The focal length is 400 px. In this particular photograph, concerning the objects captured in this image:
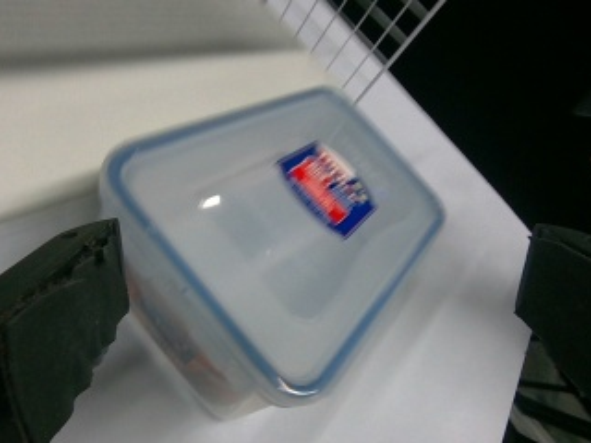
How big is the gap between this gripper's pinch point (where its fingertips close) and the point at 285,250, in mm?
57

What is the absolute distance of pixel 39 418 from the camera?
60 mm

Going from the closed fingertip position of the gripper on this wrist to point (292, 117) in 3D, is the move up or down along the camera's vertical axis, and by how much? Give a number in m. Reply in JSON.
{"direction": "up", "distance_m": 0.067}

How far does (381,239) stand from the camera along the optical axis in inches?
8.29

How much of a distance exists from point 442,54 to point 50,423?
81.7 centimetres

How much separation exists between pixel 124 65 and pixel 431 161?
339 millimetres

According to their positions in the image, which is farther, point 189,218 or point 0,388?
point 189,218

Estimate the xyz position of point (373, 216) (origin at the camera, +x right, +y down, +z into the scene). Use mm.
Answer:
(42, -2, 217)

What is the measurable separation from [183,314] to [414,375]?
0.186 m

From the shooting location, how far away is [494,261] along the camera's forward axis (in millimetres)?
410

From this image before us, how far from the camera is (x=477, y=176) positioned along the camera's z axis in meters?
0.513

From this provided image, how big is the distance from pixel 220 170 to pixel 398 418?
0.593 feet

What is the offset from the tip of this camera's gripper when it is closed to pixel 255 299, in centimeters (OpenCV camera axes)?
(-2.1, 2.1, 3.4)

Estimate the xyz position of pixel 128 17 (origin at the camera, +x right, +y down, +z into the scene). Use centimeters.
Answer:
(-12.1, -14.8, 28.5)

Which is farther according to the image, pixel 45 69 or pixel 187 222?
pixel 45 69

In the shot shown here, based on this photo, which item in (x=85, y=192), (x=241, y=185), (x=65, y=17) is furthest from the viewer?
(x=65, y=17)

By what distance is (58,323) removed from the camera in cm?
6.4

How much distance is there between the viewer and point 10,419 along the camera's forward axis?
5.6 centimetres

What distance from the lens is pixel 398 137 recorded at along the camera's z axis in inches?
17.73

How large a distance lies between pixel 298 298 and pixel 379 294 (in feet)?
0.156

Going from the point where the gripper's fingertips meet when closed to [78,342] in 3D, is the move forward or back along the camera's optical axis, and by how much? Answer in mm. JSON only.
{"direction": "back", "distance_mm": 44}

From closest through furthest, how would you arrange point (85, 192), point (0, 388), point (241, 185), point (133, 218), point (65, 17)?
point (0, 388), point (133, 218), point (241, 185), point (85, 192), point (65, 17)

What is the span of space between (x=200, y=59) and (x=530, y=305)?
0.946 feet

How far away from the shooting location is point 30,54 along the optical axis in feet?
0.724

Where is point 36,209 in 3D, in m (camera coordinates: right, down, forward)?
(-0.123, -0.006, 0.185)

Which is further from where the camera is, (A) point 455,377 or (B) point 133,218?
(A) point 455,377

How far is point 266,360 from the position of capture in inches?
5.38
